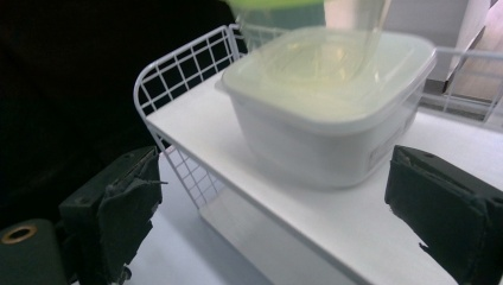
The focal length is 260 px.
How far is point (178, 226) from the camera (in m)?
0.428
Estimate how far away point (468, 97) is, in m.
1.362
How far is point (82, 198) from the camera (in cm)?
6.1
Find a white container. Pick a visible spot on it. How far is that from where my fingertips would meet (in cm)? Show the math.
Where the fingertips would meet: pixel (271, 157), depth ~ 11.2 cm
White container: pixel (324, 128), depth ~ 13.4 cm
Ahead = object depth - fingertip depth = 13.4 - 11.2 = 2.2 cm
Right of the fingertips ~ 2.9 cm
Down from the fingertips ~ -1.3 cm
Straight-line distance = sqrt(ahead**2 + right**2 + down**2) = sqrt(2.2**2 + 2.9**2 + (-1.3)**2) = 3.9 cm
